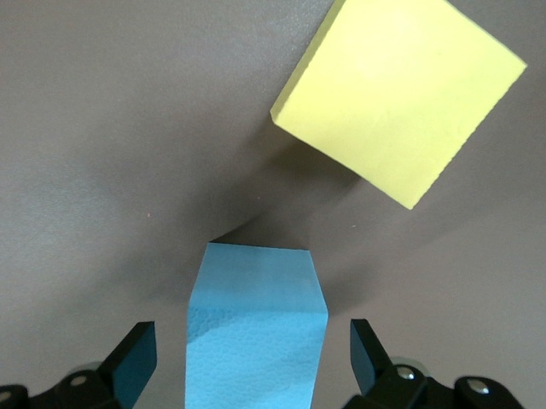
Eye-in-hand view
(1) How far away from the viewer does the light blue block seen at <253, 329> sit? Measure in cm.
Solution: About 13.9 centimeters
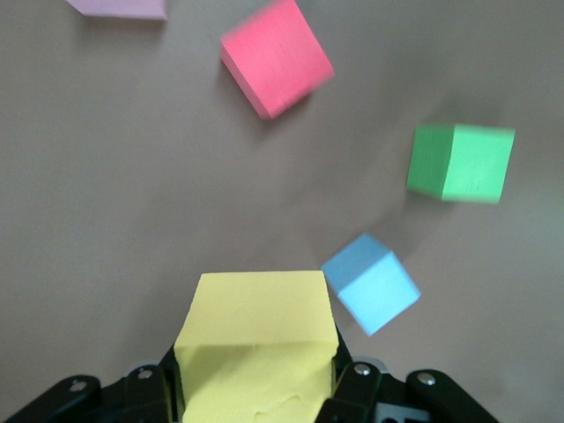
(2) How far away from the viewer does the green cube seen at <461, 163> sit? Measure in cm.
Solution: About 29.3 centimeters
